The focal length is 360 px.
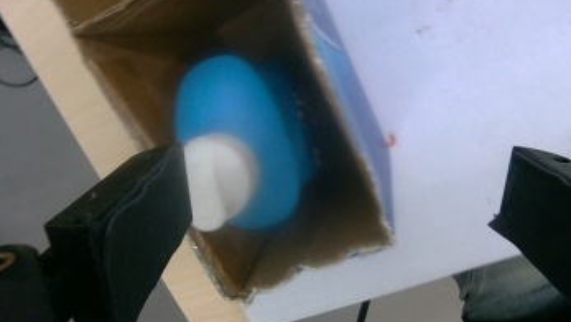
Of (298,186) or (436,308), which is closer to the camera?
(298,186)

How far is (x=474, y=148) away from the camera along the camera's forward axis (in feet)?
0.962

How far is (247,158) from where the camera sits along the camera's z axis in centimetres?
14.2

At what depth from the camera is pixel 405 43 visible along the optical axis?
28.1 cm

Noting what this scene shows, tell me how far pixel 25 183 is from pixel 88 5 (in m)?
1.394

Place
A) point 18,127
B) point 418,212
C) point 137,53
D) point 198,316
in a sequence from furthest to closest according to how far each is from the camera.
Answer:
point 18,127 → point 198,316 → point 418,212 → point 137,53

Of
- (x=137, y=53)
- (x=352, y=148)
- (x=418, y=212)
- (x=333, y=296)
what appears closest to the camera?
(x=352, y=148)

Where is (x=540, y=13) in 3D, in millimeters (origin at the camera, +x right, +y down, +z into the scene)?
(193, -112, 252)

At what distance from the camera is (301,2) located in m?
0.141

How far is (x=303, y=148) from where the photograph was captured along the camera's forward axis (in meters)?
0.177

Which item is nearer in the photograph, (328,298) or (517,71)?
(517,71)

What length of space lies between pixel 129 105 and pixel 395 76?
20.8 cm

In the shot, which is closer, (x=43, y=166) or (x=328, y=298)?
(x=328, y=298)

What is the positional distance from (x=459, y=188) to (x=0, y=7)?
48.8 cm

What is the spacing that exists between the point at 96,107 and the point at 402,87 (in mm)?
312

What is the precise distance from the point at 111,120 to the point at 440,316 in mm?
1065

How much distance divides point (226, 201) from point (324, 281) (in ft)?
0.877

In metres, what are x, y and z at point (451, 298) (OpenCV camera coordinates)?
(0.491, 0.405, 1.031)

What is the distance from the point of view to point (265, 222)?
0.169 meters

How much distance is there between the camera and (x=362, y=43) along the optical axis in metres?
0.289

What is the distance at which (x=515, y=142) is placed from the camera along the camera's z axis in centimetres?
28.4

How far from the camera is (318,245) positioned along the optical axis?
0.193 m

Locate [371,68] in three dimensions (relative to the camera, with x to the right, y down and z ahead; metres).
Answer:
(0.072, -0.078, 0.293)
